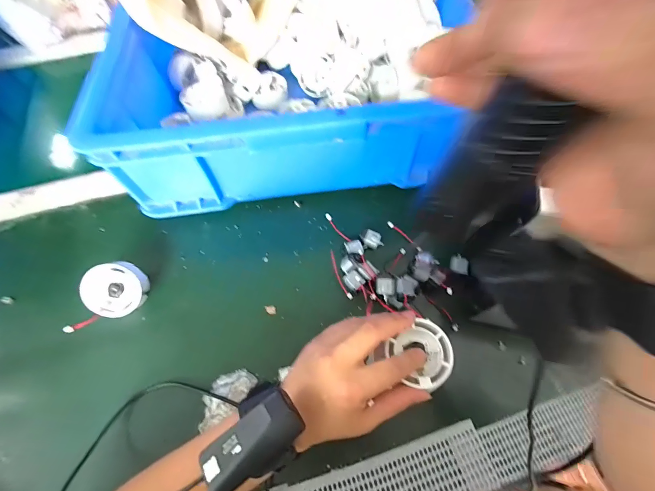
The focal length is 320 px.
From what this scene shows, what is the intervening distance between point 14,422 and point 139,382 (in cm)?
11.7

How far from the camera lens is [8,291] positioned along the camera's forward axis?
36.5cm

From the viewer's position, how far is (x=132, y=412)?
315 mm

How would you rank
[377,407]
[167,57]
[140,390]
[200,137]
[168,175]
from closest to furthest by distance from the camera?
1. [377,407]
2. [200,137]
3. [140,390]
4. [168,175]
5. [167,57]

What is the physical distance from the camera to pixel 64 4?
21.83 inches

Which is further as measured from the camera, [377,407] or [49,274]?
[49,274]

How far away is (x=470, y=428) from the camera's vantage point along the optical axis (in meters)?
0.310

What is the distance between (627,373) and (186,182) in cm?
41.4

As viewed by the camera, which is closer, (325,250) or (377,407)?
(377,407)

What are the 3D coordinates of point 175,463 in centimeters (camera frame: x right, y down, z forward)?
(-12.1, 17.4, 25.7)

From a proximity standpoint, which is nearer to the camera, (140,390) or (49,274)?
(140,390)

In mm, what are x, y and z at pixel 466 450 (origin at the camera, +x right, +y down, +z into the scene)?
(131, 193, 302)

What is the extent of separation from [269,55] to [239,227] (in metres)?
0.287

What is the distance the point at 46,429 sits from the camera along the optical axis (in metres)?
0.308

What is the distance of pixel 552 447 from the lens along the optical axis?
0.997 feet

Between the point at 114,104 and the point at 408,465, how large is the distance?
0.464m

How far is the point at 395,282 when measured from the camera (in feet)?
1.121

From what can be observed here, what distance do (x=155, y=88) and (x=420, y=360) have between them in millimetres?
465

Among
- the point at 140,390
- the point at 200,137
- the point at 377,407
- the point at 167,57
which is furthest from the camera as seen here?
the point at 167,57

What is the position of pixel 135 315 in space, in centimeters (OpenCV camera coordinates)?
(-21.0, 7.7, 35.0)

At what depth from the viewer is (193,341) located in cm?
34.9

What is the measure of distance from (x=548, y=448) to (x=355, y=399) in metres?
0.223

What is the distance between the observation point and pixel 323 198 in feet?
1.349
